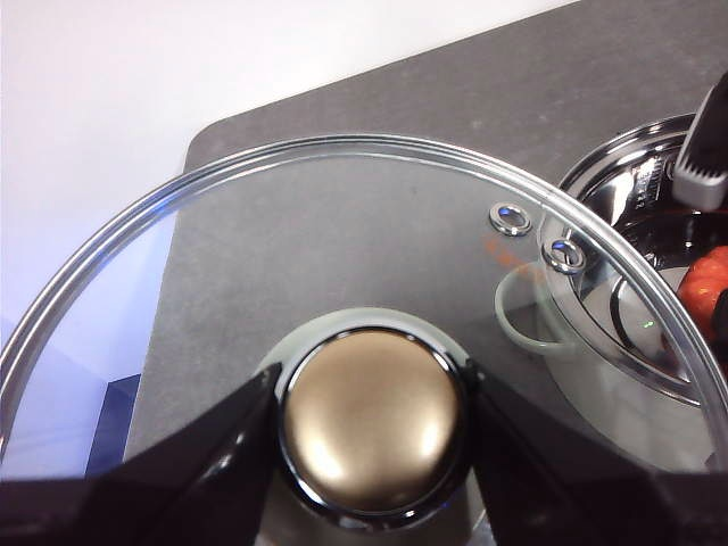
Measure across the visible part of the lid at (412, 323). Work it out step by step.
Actual size ≈ 21.3 cm
Opposite edges: (23, 319), (694, 326)
Size in the image = sqrt((694 - 23)^2 + (326 - 319)^2) = 671 px
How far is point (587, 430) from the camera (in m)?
0.41
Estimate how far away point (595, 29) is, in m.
0.71
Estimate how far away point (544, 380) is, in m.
0.45
